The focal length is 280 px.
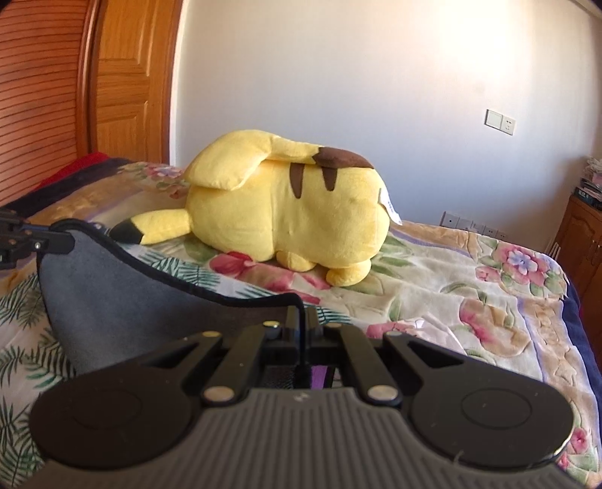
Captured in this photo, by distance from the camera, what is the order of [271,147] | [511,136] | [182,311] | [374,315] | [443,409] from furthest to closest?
1. [511,136]
2. [271,147]
3. [374,315]
4. [182,311]
5. [443,409]

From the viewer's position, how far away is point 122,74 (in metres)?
1.062

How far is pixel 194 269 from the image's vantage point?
0.417m

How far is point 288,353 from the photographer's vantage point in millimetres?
88

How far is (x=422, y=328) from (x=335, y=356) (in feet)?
0.759

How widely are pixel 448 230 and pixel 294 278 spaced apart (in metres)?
0.460

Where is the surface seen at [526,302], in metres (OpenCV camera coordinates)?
(0.498, 0.122, 0.461)

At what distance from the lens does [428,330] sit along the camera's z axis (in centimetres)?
27.0

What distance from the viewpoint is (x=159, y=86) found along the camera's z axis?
1.361 metres

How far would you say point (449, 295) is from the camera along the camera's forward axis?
476mm

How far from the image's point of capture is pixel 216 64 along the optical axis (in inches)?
53.35

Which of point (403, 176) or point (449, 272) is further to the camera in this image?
point (403, 176)

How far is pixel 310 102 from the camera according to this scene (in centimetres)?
132.3

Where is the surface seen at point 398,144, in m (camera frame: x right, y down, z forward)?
(0.482, -0.517, 1.282)

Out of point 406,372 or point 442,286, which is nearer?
point 406,372

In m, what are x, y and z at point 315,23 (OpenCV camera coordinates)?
(0.065, -1.164, 1.106)

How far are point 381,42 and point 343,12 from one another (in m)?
0.261

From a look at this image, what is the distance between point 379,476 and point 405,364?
0.038 m

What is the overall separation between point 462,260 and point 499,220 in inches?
38.22

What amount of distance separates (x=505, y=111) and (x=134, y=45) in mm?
2008

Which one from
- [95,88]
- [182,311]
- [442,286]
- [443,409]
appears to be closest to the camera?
[443,409]

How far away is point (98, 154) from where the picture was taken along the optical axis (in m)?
0.684

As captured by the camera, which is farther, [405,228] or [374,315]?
[405,228]
